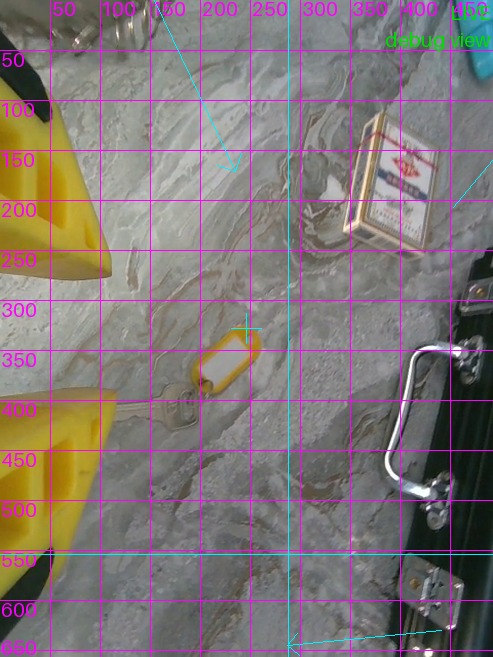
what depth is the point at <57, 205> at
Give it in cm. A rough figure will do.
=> 7 cm
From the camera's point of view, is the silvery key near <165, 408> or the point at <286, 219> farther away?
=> The point at <286, 219>
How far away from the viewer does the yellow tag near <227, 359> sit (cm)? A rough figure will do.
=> 23 cm
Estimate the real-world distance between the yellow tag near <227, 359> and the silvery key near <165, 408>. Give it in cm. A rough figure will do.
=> 4 cm
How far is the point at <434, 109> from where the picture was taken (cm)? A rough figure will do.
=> 33 cm
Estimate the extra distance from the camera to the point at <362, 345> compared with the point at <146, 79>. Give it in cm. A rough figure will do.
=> 4 cm
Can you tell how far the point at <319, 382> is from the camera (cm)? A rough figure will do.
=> 26 cm
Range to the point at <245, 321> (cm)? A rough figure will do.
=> 24 cm
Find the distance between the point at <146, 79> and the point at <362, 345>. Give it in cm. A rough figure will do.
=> 21 cm
